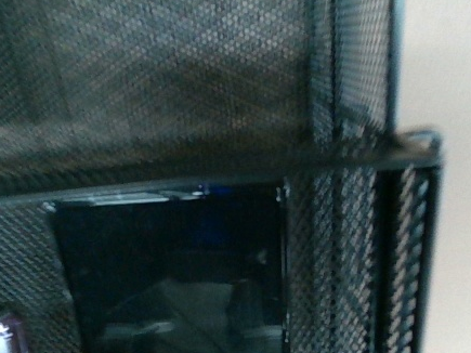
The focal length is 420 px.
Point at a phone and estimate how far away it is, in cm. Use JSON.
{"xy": [175, 272], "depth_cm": 15.5}
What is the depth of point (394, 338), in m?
0.15
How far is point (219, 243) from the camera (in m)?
0.15
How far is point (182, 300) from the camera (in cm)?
16.0
